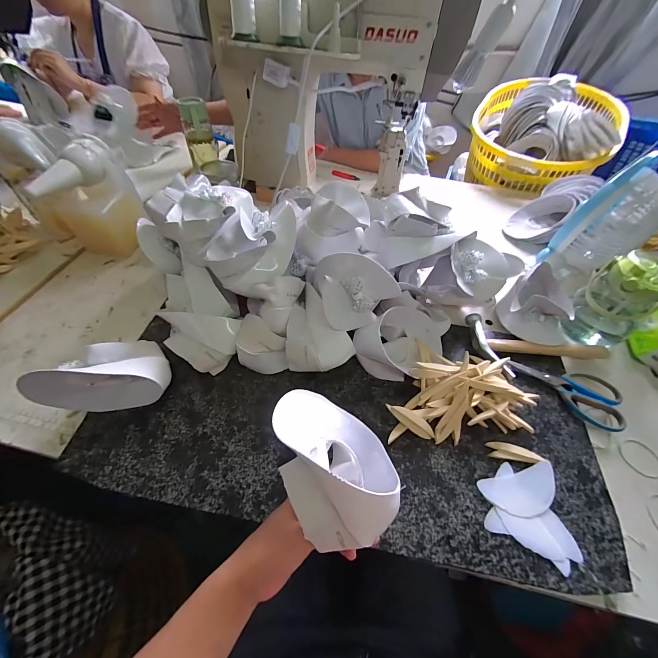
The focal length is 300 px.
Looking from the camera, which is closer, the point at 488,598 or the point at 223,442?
the point at 223,442

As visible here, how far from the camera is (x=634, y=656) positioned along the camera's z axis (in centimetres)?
81.8

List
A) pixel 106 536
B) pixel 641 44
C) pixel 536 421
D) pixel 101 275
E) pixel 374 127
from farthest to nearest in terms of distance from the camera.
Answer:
pixel 641 44 → pixel 374 127 → pixel 101 275 → pixel 106 536 → pixel 536 421

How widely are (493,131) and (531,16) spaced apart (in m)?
0.999

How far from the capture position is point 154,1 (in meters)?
1.703

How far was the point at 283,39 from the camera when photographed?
0.621m

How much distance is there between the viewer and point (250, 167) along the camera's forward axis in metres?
0.877

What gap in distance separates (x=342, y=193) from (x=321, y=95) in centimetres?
74.4

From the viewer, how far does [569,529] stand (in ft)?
1.248

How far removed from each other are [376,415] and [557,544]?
264mm

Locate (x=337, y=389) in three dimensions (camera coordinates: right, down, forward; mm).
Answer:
(14, 99, 486)

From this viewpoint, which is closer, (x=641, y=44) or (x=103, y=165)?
(x=103, y=165)

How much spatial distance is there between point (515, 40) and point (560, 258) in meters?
1.662

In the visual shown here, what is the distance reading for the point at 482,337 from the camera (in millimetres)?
541

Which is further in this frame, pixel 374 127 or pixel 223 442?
pixel 374 127

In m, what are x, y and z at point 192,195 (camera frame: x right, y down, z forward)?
(-0.233, -0.228, 0.509)

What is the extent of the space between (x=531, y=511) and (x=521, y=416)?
13.7 cm

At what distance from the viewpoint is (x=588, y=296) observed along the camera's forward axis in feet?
1.766

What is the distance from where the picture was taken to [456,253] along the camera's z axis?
1.632 ft

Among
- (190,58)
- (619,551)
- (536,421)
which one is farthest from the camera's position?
(190,58)

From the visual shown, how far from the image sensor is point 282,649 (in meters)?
0.443

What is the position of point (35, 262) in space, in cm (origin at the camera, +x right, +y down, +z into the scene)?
(-62.4, -14.1, 63.5)

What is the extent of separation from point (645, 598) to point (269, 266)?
0.640 m
